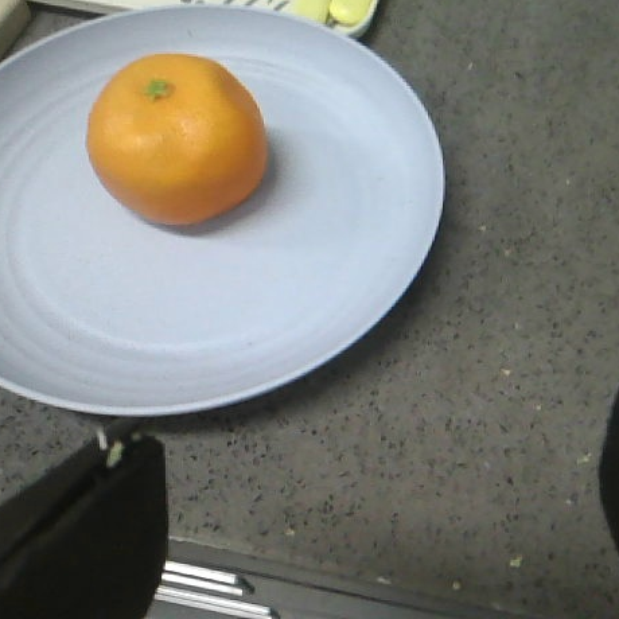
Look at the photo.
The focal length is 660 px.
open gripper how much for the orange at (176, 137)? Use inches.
about 2.8 inches
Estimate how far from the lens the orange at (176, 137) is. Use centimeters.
about 25.8 centimeters
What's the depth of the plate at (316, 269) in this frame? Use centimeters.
about 29.0 centimeters
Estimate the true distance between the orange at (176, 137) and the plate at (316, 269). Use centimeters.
about 7.9 centimeters
